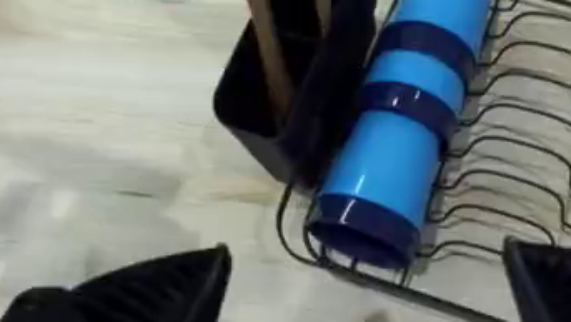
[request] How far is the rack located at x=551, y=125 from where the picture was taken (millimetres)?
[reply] 471 mm.
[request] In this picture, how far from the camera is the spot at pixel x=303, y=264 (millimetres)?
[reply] 471 mm.
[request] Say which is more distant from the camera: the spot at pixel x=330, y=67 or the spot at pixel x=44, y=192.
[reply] The spot at pixel x=44, y=192.
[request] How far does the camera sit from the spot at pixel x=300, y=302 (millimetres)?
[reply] 458 mm.
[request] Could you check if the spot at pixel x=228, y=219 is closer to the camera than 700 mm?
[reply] Yes.
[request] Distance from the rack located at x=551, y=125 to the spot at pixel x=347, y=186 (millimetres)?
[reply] 198 mm.
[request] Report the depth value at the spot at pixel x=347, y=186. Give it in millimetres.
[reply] 388 mm.
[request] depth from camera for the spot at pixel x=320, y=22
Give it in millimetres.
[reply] 446 mm.
